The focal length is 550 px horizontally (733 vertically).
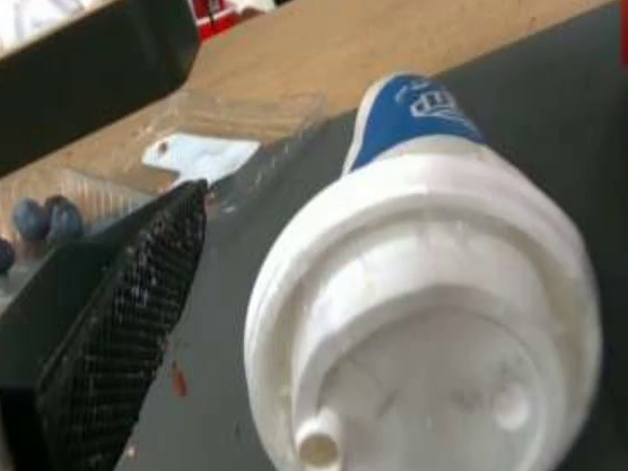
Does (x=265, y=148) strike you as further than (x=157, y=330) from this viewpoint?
Yes

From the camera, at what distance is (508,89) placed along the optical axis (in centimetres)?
29.6

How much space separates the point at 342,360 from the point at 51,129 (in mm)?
512

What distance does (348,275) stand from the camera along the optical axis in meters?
0.128

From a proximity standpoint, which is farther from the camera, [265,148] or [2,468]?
[265,148]

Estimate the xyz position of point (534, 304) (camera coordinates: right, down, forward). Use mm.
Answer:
(52, 12, 123)

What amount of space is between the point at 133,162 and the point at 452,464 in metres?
0.369

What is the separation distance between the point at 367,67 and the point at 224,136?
114mm

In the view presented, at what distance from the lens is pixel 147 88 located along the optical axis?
1.776ft

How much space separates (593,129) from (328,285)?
17.8cm

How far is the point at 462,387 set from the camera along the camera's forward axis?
13.4cm

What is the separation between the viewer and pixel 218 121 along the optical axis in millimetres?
443

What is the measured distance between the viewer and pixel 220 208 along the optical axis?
1.128ft

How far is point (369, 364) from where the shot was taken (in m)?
0.132

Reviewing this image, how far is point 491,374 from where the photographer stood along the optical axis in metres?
0.131

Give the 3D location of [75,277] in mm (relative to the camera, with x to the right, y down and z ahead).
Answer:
(-38, 5, 95)

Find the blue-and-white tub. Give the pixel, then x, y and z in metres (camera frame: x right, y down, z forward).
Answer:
(422,305), at (0.025, 0.012, 0.122)

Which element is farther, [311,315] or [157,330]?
[311,315]
